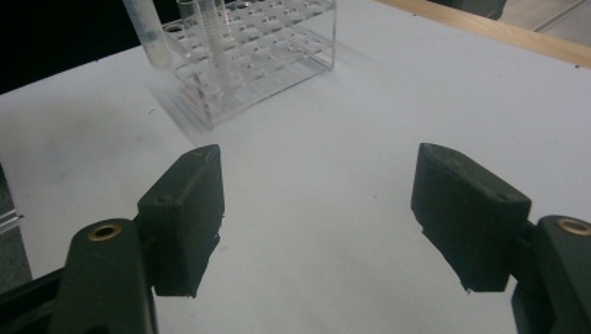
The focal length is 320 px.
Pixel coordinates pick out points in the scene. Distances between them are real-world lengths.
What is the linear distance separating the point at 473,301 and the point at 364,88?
0.712ft

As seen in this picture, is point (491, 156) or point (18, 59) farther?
point (18, 59)

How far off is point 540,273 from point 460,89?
0.969 feet

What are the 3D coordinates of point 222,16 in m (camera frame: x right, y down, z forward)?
(-0.058, -0.120, 0.252)

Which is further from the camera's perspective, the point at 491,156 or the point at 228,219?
the point at 491,156

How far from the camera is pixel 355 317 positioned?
176 millimetres

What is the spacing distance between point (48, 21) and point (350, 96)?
1.461 ft

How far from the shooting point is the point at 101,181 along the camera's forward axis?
10.18 inches

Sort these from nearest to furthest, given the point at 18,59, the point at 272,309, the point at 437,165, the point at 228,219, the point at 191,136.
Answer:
the point at 437,165 < the point at 272,309 < the point at 228,219 < the point at 191,136 < the point at 18,59

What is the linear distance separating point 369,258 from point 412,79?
0.697 feet

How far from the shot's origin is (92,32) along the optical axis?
1.560 ft

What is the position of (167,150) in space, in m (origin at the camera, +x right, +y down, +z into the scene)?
(-0.113, -0.014, 0.279)

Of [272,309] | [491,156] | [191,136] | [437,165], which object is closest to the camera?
[437,165]

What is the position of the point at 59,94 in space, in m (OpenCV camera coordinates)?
(-0.264, -0.082, 0.352)

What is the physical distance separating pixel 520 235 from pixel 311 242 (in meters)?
0.15

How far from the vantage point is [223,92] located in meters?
0.29

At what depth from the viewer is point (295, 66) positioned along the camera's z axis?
13.96 inches

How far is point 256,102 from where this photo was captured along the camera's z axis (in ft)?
1.04

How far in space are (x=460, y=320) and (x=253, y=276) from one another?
12.0cm

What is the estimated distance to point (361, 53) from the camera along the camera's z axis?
0.37 m

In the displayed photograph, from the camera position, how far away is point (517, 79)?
0.32m

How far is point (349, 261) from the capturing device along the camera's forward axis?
19.9 cm

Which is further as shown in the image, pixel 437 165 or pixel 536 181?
pixel 536 181
